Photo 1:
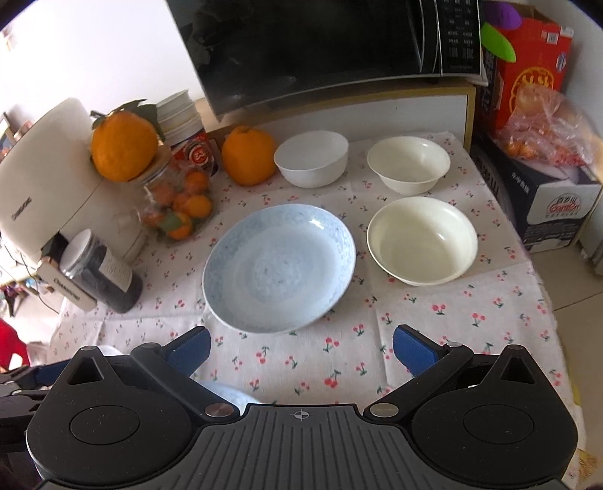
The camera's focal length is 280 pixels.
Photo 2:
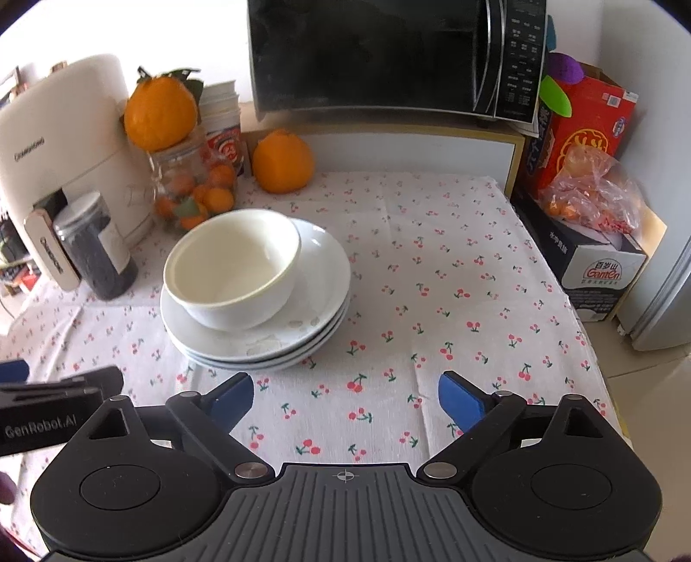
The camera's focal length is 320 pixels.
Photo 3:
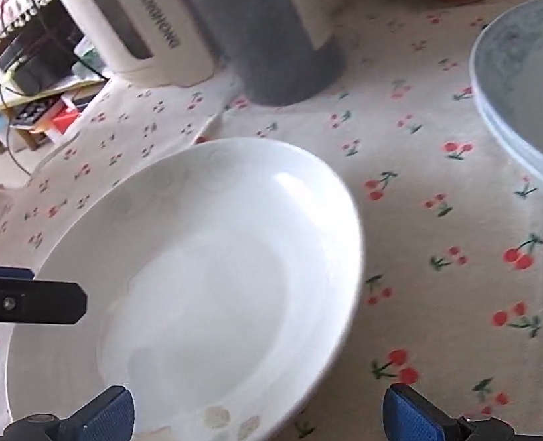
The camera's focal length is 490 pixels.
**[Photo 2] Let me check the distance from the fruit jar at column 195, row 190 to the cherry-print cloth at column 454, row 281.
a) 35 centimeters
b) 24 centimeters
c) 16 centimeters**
a) 35 centimeters

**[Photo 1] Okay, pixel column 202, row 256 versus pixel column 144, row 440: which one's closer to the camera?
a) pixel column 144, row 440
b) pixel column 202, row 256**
a) pixel column 144, row 440

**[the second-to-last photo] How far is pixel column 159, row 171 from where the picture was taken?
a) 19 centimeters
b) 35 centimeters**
b) 35 centimeters

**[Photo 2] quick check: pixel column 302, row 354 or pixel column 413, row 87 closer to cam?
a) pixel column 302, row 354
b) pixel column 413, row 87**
a) pixel column 302, row 354

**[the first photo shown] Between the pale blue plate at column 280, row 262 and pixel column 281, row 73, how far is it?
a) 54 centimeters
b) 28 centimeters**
b) 28 centimeters

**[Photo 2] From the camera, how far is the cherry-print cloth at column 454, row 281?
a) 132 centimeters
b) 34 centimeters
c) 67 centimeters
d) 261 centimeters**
b) 34 centimeters

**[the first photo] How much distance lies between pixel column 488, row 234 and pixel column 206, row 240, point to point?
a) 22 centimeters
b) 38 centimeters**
b) 38 centimeters

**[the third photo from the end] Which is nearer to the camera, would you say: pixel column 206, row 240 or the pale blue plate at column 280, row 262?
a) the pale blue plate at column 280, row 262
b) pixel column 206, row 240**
a) the pale blue plate at column 280, row 262

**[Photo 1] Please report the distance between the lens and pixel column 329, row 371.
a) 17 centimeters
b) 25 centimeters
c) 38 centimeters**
b) 25 centimeters

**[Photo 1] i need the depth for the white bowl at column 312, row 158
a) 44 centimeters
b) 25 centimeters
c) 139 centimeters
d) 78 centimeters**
a) 44 centimeters

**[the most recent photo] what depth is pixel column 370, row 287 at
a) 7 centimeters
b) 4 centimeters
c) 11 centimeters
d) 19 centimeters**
d) 19 centimeters

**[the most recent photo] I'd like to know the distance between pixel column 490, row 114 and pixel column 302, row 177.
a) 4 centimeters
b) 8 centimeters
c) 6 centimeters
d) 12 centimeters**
b) 8 centimeters

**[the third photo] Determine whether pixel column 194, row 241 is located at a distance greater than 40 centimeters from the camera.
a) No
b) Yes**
a) No

